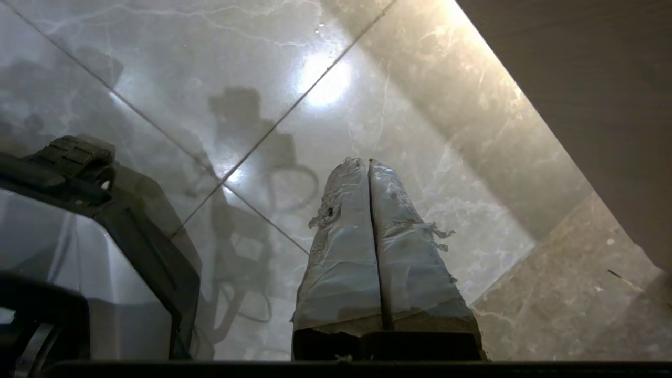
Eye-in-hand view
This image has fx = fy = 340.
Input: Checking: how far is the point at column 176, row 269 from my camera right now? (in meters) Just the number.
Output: 0.461
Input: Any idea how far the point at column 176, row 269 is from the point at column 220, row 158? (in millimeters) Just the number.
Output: 195
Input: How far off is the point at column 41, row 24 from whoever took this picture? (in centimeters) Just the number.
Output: 48.3
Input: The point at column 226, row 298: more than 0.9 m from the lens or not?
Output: No.
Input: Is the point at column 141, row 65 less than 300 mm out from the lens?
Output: No.
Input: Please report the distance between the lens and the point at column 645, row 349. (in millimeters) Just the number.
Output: 477
